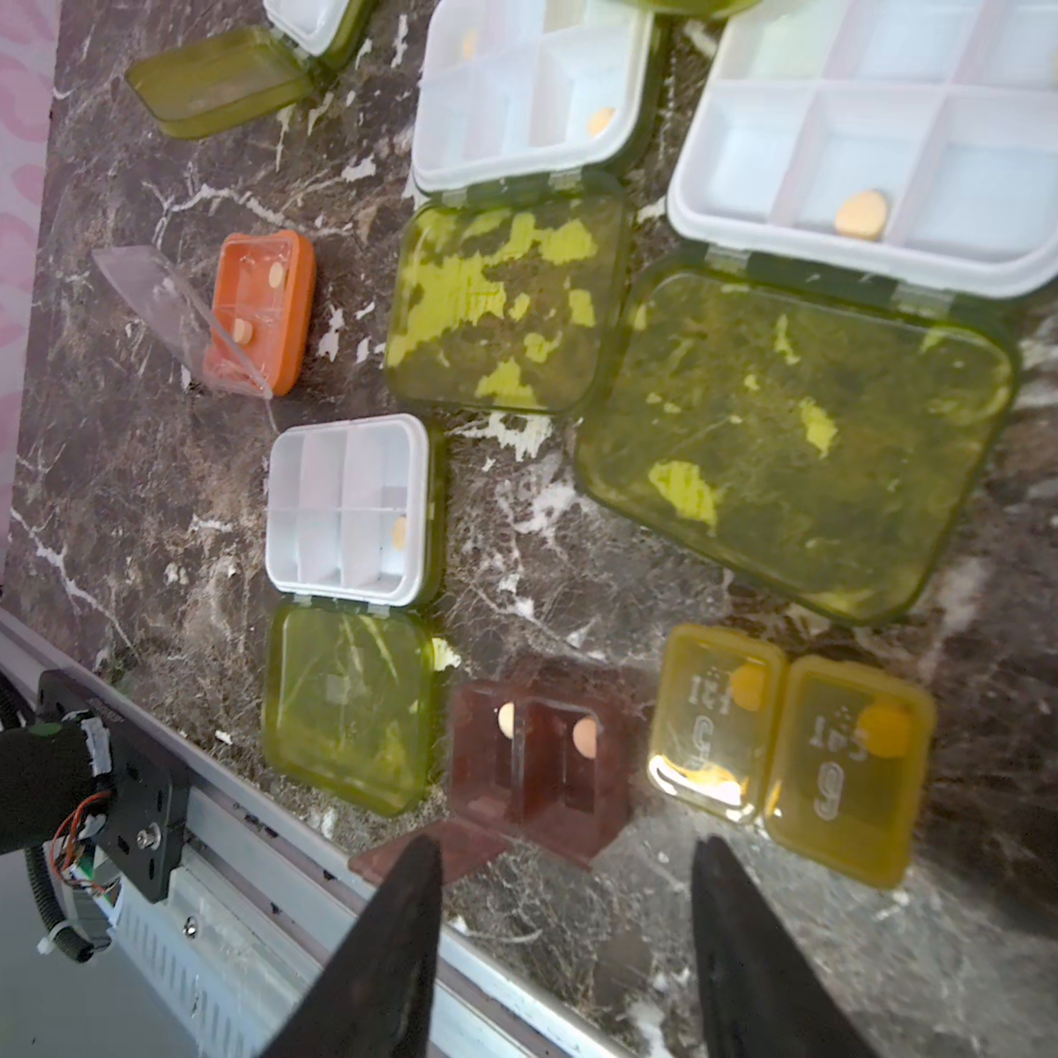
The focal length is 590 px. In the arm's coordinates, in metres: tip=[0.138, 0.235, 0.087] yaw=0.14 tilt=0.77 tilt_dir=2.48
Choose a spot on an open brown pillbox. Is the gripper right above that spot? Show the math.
Open brown pillbox: at (536, 750)
Spot straight below the gripper: (696, 769)
Error right in the picture: about -0.052 m
Error up in the picture: about -0.006 m (as if seen from straight overhead; perspective puts the point's pixel above the landing spot)
Picture right, in the arm's axes = (cos(yaw), sin(yaw)) = (cos(0.14), sin(0.14)) = (0.990, 0.140)
Picture up, in the arm's axes = (-sin(yaw), cos(yaw)) = (-0.140, 0.990)
Move = error right * picture right + error up * picture up = -0.052 * (0.990, 0.140) + (-0.006) * (-0.140, 0.990) = (-0.051, -0.013) m
New position = tip + move = (0.138, 0.235) + (-0.051, -0.013) = (0.087, 0.222) m
Length of the move = sqrt((-0.051)^2 + (-0.013)^2) = 0.053 m
Lined up (within 0.02 m)? 0.053 >= 0.02, so no
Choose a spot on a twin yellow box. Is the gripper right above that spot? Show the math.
Twin yellow box: at (783, 750)
Spot straight below the gripper: (696, 769)
Error right in the picture: about 0.020 m
Error up in the picture: about 0.007 m
Picture right, in the arm's axes = (cos(yaw), sin(yaw)) = (cos(0.14), sin(0.14)) = (0.990, 0.140)
Picture up, in the arm's axes = (-sin(yaw), cos(yaw)) = (-0.140, 0.990)
Move = error right * picture right + error up * picture up = 0.020 * (0.990, 0.140) + 0.007 * (-0.140, 0.990) = (0.019, 0.010) m
New position = tip + move = (0.138, 0.235) + (0.019, 0.010) = (0.157, 0.245) m
Length of the move = sqrt(0.019^2 + 0.010^2) = 0.021 m
Lined up (within 0.02 m)? 0.021 >= 0.02, so no
